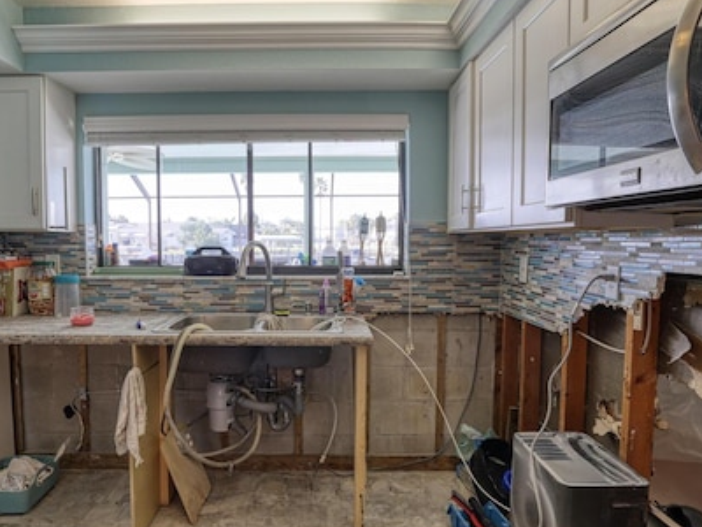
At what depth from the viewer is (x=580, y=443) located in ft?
5.50

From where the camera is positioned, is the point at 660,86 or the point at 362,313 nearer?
the point at 660,86

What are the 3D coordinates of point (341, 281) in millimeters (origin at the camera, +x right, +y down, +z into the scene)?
(-61, 103, 2567)

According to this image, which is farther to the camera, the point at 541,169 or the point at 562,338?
the point at 562,338

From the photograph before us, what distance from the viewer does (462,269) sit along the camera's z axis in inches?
106

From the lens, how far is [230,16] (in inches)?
93.3

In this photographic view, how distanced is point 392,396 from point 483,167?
1334mm

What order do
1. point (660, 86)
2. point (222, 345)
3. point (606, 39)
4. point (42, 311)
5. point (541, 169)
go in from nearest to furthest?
1. point (660, 86)
2. point (606, 39)
3. point (541, 169)
4. point (222, 345)
5. point (42, 311)

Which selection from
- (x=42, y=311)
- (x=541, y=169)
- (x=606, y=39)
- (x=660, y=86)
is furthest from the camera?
(x=42, y=311)

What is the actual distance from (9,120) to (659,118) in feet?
8.69

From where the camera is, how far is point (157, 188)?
2698 millimetres

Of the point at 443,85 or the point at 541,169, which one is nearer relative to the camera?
the point at 541,169

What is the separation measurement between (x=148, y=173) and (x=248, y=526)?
1967 mm

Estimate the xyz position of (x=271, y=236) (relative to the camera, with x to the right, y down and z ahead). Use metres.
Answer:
(-0.48, -0.16, 2.75)

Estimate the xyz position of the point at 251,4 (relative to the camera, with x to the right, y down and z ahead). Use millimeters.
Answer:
(-508, -1303, 2377)

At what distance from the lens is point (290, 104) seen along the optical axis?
260cm

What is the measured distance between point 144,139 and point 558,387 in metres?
2.47

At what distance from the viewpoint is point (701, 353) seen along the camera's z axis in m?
1.53

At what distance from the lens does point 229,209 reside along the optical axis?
2.73 meters

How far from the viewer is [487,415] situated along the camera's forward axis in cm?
270

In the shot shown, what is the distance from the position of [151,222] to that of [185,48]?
1.00 meters

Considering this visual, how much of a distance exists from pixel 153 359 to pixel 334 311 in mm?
956

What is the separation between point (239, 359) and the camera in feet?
7.40
